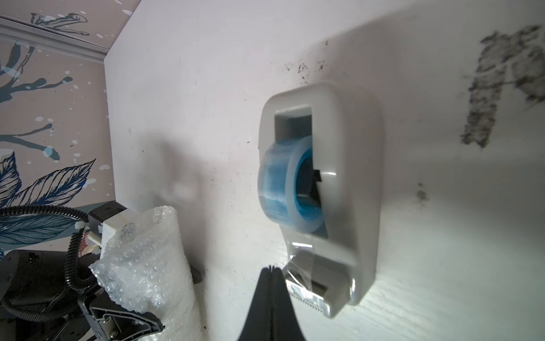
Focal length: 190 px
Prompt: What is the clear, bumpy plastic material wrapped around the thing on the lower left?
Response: Bubble wrap

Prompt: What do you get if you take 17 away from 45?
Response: Taking 17 away from 45 leaves 28.

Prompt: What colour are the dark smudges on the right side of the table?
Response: The smudges are dark grey to black.

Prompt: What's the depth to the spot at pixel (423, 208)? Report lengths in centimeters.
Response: around 10.3 cm

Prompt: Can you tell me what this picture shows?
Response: A tape dispenser with a roll of tape lies on a marked white surface, with a robot arm partly wrapped in bubble wrap at the left and a dark gripper tip at the bottom.

